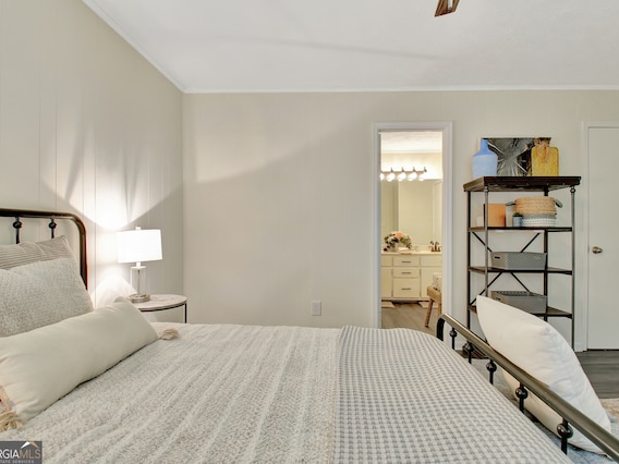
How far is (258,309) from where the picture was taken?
3126mm

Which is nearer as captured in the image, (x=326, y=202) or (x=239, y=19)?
(x=239, y=19)

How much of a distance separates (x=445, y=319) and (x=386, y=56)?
2031 millimetres

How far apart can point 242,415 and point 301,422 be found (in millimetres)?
161

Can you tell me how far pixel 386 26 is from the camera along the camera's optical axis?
2.15 metres

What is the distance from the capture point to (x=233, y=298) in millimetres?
3137

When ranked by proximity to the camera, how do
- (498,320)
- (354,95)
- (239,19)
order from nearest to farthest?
(498,320) → (239,19) → (354,95)

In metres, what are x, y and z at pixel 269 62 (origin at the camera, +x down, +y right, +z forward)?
(-1.37, -0.32, 2.65)

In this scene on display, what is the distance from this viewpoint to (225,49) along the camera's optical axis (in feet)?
8.11

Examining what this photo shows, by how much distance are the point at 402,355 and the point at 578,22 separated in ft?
7.91

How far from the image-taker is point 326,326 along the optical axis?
10.1 ft

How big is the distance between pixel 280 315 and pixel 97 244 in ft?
5.40

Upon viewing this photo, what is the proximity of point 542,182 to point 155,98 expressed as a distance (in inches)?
127

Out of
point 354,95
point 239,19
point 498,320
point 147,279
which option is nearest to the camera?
point 498,320

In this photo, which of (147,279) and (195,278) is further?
(195,278)

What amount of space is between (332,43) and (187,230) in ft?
6.75

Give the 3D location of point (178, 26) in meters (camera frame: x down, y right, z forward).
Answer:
(-1.37, -0.87, 2.21)

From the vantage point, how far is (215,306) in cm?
314

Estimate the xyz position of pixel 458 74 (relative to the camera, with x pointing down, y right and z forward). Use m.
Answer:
(-1.36, 1.29, 2.77)

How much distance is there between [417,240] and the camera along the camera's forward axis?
5.50 metres

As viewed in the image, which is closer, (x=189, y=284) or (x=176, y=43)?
(x=176, y=43)

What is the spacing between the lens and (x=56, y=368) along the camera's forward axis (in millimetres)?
969

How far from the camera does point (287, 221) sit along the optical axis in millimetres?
3112
